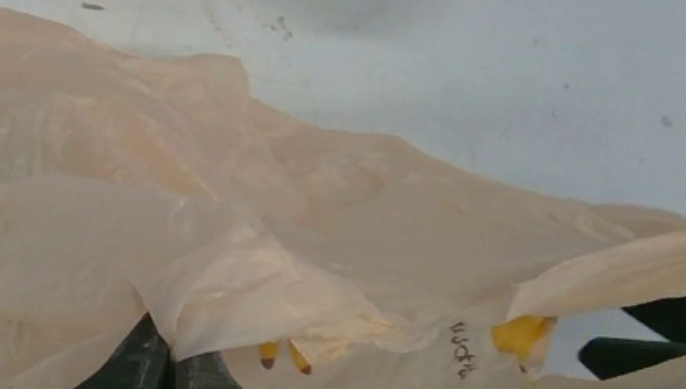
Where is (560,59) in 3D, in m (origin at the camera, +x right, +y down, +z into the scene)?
(0.170, -0.107, 0.628)

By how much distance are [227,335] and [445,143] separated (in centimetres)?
42.8

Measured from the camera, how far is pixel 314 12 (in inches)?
19.09

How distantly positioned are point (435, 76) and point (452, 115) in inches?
1.22

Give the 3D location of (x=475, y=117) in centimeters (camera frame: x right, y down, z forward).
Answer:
(9.4, -5.6, 56.2)

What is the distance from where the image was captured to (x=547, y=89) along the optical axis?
0.615 m

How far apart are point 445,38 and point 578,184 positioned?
171mm

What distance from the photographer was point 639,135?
26.73 inches

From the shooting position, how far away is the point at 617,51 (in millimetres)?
676

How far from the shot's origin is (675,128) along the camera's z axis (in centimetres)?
71.3

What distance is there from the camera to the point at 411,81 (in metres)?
0.528

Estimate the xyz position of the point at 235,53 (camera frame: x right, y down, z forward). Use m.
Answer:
(-0.068, -0.088, 0.445)

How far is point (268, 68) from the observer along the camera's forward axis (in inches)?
18.03

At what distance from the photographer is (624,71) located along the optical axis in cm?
67.7

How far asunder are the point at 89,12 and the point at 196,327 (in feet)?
1.039

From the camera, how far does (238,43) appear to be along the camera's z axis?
447mm
